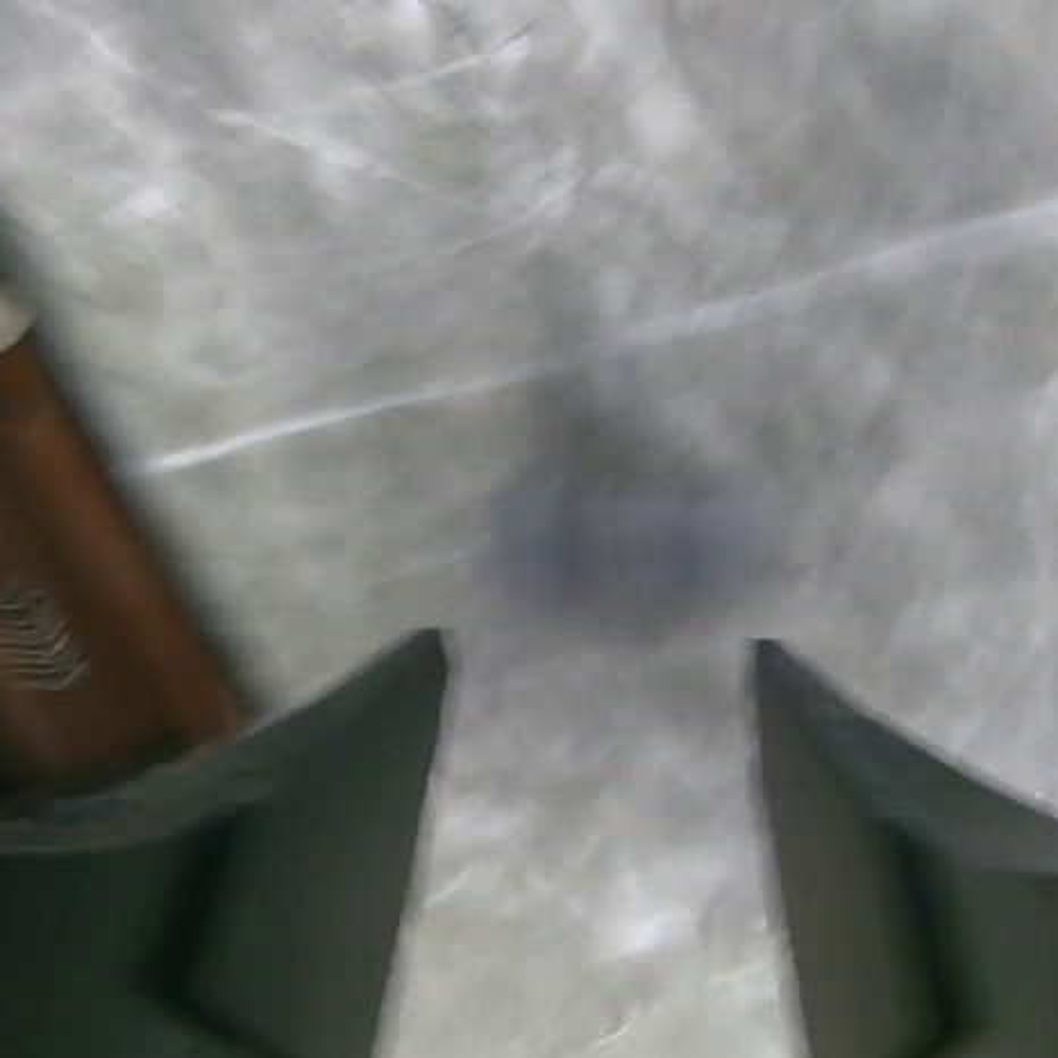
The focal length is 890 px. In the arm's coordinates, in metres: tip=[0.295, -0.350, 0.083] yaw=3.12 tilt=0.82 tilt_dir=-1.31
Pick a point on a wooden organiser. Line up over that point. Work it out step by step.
Wooden organiser: pixel (78, 670)
Where the gripper would land: (688, 599)
Error right in the picture ≈ -0.142 m
Error up in the picture ≈ -0.020 m
Picture right, in the arm's axes = (cos(yaw), sin(yaw)) = (cos(3.12), sin(3.12)) = (-1.000, 0.022)
Picture up, in the arm's axes = (-sin(yaw), cos(yaw)) = (-0.022, -1.000)
Move = error right × picture right + error up × picture up = -0.142 × (-1.000, 0.022) + (-0.020) × (-0.022, -1.000) = (0.142, 0.017) m
Target = tip + move = (0.295, -0.350) + (0.142, 0.017) = (0.437, -0.333) m
Distance to move = √(0.142² + 0.017²) = 0.143 m
Lined up before moving (within 0.02 m)? 0.143 ≥ 0.02, so no
